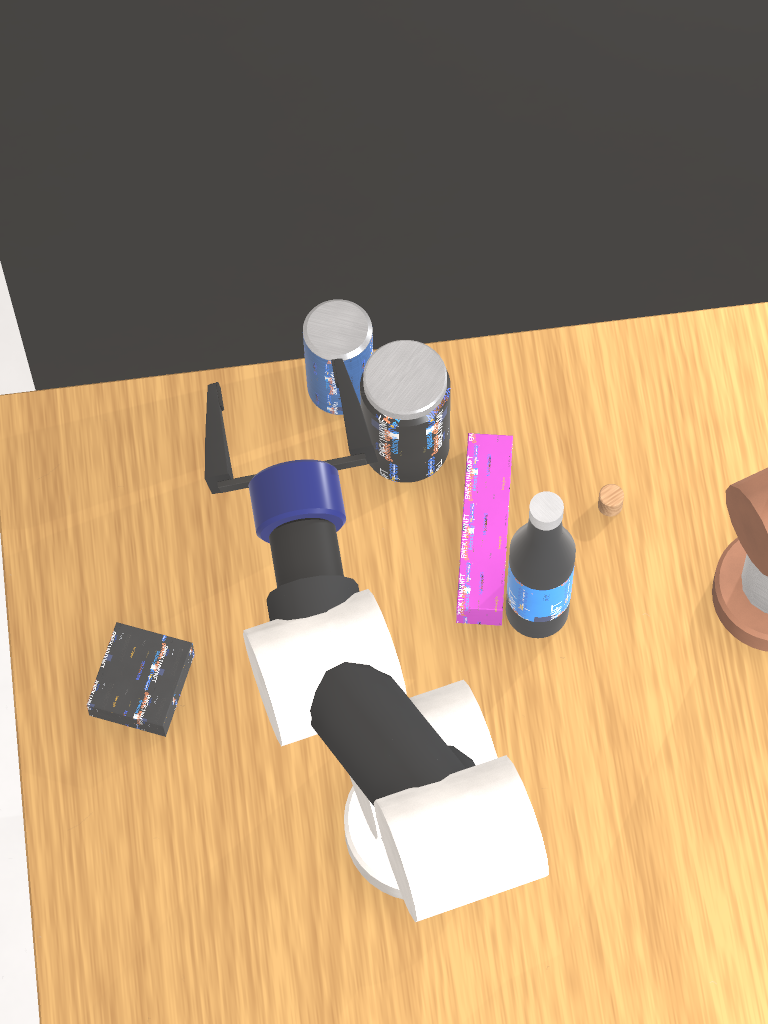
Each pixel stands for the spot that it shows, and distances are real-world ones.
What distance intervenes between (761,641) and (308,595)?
46.9 cm

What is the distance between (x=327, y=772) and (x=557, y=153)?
89.8 cm

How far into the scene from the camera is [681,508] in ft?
8.981

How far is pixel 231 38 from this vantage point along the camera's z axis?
291.6 cm

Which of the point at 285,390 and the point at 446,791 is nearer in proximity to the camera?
the point at 446,791

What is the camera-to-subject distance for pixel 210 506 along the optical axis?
2745mm

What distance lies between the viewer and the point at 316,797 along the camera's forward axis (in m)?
2.620

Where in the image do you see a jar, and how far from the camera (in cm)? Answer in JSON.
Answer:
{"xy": [407, 410], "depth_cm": 262.0}

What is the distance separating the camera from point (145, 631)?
2.660 metres

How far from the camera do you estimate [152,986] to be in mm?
2548

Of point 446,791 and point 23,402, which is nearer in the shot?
point 446,791

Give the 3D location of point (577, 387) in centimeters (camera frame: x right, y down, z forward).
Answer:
(19.0, -12.2, 279.4)

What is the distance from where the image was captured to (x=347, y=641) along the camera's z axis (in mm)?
2416

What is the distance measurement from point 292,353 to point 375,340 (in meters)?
0.105

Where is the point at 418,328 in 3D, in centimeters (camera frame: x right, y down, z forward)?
(4.3, -22.8, 353.6)

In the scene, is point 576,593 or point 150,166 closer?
point 576,593

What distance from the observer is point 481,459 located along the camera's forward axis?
272.0cm

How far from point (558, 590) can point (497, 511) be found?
0.458 ft
